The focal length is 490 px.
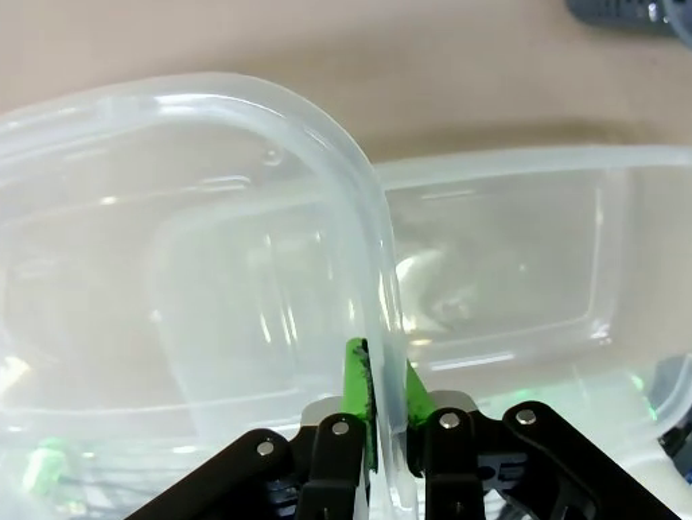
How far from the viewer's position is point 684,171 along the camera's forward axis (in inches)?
11.85

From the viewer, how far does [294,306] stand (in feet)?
1.099

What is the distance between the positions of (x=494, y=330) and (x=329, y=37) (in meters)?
0.242

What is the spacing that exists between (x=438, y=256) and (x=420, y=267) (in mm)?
14

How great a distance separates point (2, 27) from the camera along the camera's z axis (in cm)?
26.8

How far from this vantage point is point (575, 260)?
1.106 feet

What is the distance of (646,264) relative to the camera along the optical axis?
0.336 meters

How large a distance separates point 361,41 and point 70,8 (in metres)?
0.204

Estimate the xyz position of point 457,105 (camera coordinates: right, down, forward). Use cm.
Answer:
(7.0, -9.9, 29.7)

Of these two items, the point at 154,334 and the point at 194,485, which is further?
the point at 154,334

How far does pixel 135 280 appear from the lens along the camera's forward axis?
326 millimetres

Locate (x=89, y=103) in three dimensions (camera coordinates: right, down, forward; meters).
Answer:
(-0.177, -0.106, 0.291)

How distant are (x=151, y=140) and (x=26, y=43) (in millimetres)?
135

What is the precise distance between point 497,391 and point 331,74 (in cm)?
27.7

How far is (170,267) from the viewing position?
1.054 ft

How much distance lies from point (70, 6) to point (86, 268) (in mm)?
187

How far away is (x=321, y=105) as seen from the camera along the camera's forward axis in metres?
0.297

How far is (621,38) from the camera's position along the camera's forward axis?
0.899 feet

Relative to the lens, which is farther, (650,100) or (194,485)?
(650,100)

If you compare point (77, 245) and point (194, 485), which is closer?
point (194, 485)

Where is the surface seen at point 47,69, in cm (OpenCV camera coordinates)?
(-21.3, -13.3, 28.3)
